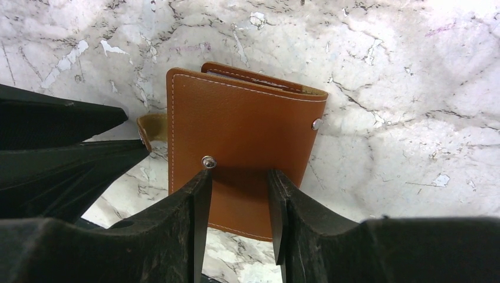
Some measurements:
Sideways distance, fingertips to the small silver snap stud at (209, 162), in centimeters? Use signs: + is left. +1.8
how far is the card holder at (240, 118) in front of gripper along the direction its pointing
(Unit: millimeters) 14
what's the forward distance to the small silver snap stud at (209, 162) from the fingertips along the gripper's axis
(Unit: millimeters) 6
